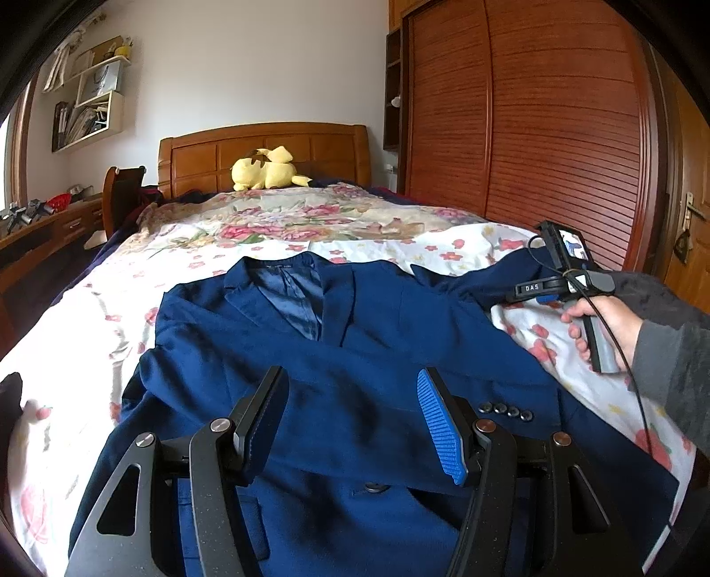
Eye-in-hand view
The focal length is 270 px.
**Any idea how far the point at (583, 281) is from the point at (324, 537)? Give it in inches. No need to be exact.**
15 in

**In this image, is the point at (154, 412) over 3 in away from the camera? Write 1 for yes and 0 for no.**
1

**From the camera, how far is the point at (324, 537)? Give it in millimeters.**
123 mm

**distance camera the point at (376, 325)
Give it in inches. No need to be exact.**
14 in

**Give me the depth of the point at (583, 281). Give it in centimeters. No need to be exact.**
26 cm

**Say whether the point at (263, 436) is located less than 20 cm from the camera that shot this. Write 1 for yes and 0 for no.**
1

